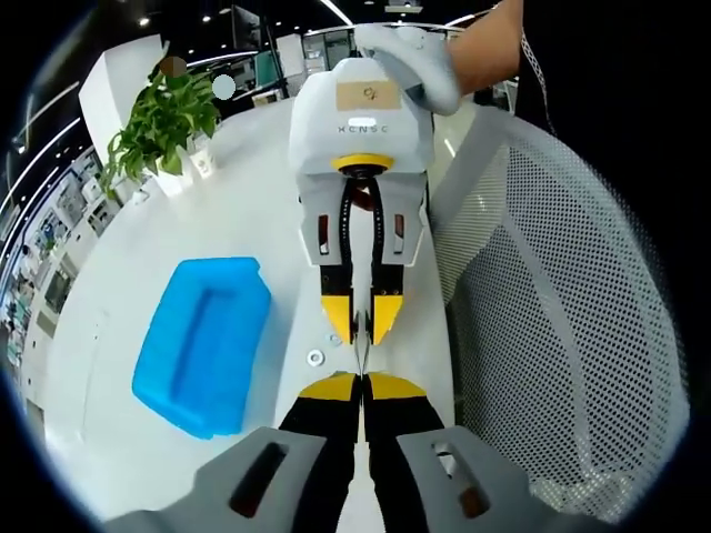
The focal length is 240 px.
The segment joining point [474, 152] and the container seen at [206, 345] has a length of 15 in.
From the viewpoint of this photo, point [471, 401] is 7 in away.
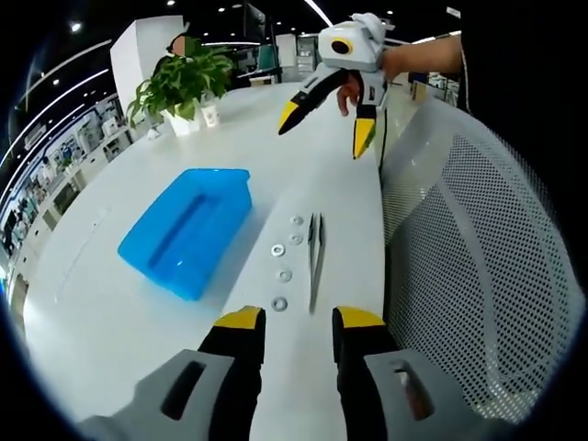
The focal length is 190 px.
The segment joining the washers seen at [285, 276] and point [396, 311] has a length of 5 in.
From the viewpoint of this photo, the washers seen at [285, 276] is 7 in away.
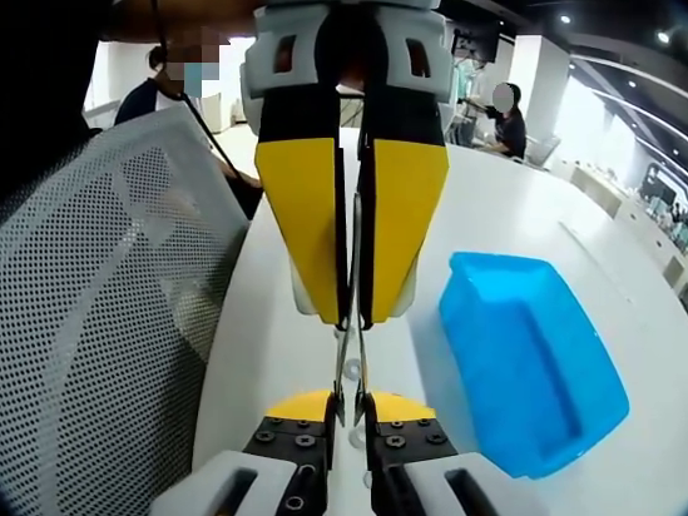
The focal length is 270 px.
The segment joining point [526, 316] and point [465, 457] has a length of 8 in.
From the viewpoint of this photo, point [341, 443] is 5 in away.
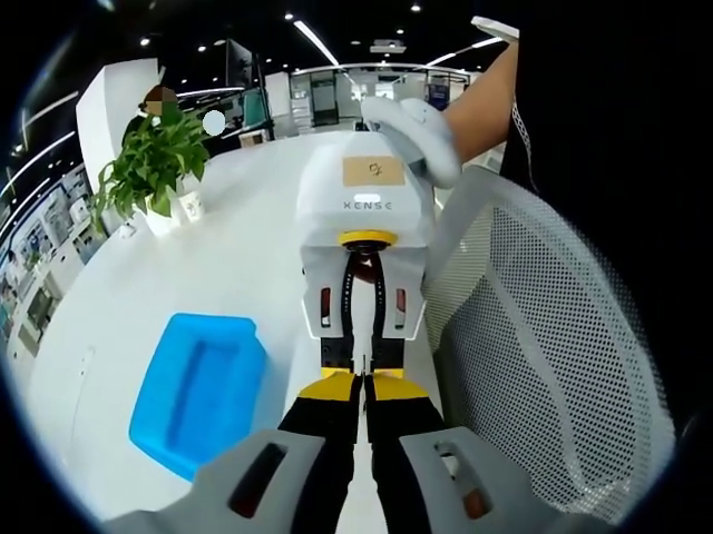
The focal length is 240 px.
The segment joining the container seen at [195, 389] and point [274, 280] has a length of 7 in.
From the viewpoint of this photo, the tweezers seen at [362, 363] is 9 in away.
